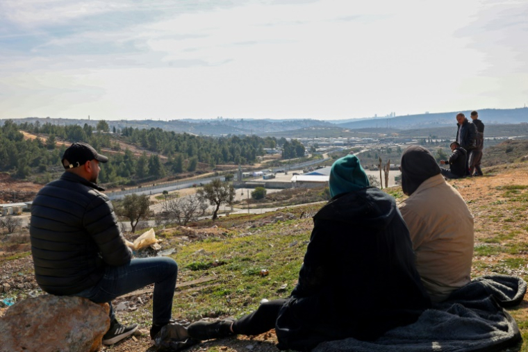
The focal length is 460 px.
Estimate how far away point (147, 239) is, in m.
6.105
